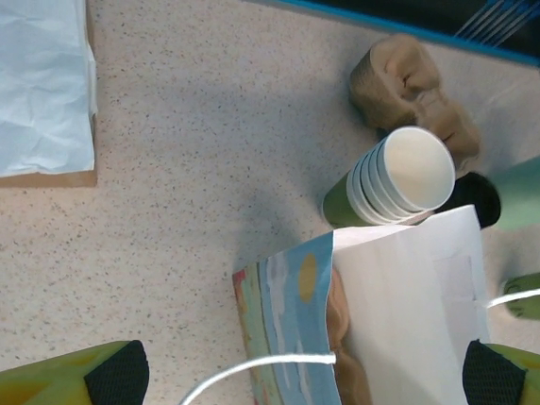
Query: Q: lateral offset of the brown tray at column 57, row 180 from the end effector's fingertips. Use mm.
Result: Left by 258 mm
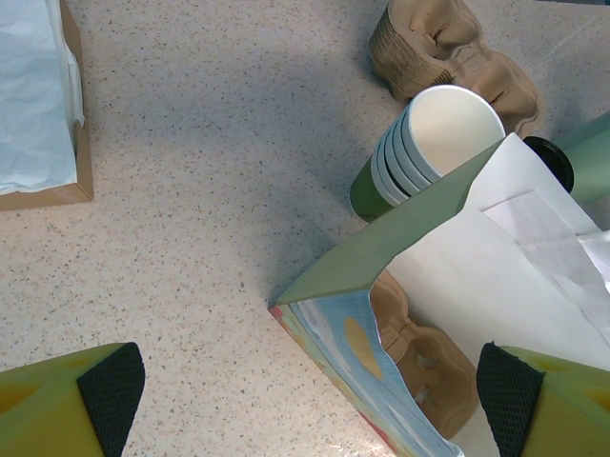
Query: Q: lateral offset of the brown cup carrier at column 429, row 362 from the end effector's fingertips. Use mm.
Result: Right by 126 mm
